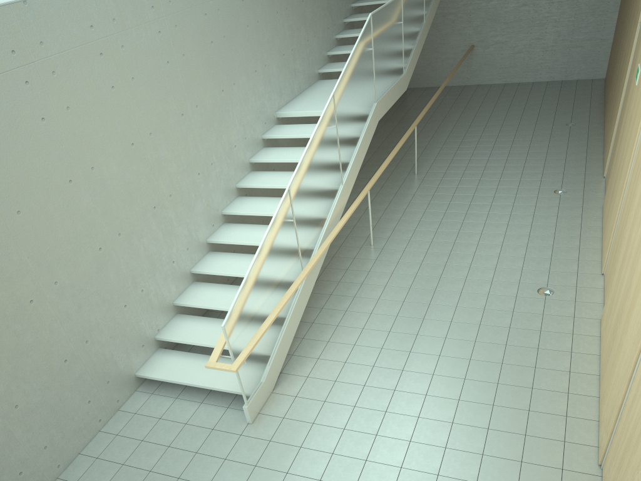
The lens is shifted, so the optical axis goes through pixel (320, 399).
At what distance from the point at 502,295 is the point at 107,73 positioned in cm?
477

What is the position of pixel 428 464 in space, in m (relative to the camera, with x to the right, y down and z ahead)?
(0.95, 0.57, 4.66)

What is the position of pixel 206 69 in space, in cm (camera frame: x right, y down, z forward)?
(-134, -388, 626)

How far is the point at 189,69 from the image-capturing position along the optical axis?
19.6 ft

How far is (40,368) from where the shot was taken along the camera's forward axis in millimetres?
4756

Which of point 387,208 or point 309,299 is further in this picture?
point 387,208

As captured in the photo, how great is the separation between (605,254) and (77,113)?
593cm

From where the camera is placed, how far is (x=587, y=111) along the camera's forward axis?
10805mm

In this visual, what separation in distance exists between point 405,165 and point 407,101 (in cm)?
428

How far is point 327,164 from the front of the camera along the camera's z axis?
20.1 feet

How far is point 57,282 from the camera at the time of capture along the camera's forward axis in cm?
478

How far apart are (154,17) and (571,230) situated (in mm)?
5713

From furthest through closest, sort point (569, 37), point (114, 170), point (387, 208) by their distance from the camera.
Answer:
point (569, 37) → point (387, 208) → point (114, 170)

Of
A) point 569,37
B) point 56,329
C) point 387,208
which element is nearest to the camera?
point 56,329

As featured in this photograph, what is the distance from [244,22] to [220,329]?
4.10 meters

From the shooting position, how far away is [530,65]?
1267cm

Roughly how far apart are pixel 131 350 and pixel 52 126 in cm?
222

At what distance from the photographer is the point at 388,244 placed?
305 inches

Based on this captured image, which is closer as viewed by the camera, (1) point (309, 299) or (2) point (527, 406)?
(2) point (527, 406)

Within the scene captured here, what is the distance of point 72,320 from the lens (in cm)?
500

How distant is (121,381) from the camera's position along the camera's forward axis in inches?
226

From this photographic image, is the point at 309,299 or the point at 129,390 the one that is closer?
the point at 129,390

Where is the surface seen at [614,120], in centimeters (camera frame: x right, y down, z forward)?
(453, -430, 820)
